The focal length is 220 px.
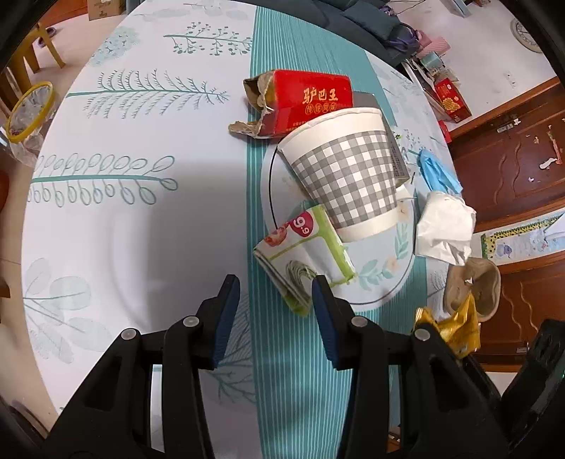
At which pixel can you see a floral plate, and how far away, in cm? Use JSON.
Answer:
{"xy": [381, 268], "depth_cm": 18.8}

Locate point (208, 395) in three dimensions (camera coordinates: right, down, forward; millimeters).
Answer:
(-47, 117, 106)

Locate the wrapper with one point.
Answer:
[455, 328]

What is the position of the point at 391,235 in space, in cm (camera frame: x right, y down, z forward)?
(11.8, 1.4, 20.4)

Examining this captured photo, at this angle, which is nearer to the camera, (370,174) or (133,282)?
(133,282)

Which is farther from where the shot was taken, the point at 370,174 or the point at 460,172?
the point at 460,172

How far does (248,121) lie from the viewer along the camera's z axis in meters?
0.164

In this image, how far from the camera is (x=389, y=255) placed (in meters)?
0.196

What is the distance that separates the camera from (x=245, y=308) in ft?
0.437

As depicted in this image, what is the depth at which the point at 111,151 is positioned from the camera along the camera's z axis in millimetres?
115

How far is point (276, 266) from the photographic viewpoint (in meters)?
0.138

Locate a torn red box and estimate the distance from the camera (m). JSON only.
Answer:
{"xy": [303, 102], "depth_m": 0.126}

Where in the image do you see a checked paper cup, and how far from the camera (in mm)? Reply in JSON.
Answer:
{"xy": [346, 176], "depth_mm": 131}

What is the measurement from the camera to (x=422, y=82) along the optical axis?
1162 millimetres

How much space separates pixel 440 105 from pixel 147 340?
2094 millimetres

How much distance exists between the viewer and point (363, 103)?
194 mm

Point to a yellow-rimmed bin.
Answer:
(30, 113)

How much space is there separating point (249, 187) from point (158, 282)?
0.090 meters

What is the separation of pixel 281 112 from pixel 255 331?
142 mm

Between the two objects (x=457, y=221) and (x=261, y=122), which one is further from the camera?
(x=457, y=221)

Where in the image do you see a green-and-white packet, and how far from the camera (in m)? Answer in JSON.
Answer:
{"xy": [303, 254], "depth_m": 0.138}

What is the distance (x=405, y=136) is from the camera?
27.0 cm

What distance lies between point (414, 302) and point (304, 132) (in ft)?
0.707
